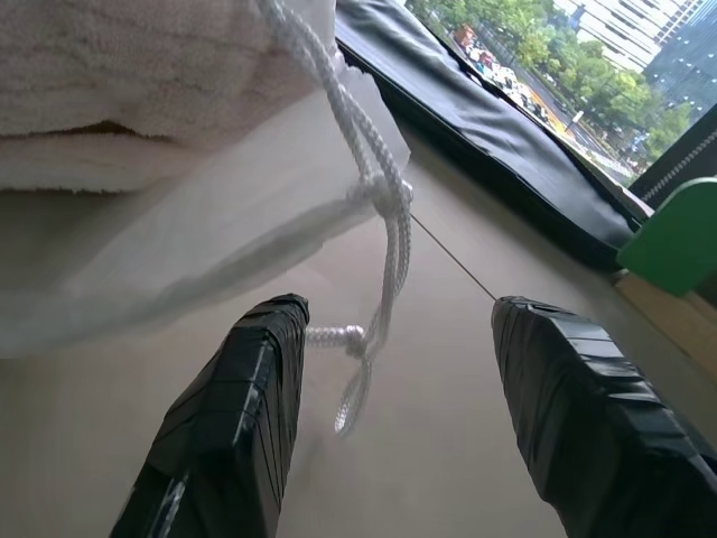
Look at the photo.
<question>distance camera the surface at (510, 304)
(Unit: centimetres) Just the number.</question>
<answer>9.2</answer>
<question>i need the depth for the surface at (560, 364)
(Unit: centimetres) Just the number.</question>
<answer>6.8</answer>
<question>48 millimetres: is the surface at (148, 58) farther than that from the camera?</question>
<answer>Yes.</answer>
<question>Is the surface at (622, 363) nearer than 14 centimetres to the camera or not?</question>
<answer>Yes.</answer>
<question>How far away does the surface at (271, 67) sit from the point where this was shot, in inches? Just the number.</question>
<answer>4.1</answer>
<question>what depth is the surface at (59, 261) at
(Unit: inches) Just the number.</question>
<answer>5.3</answer>
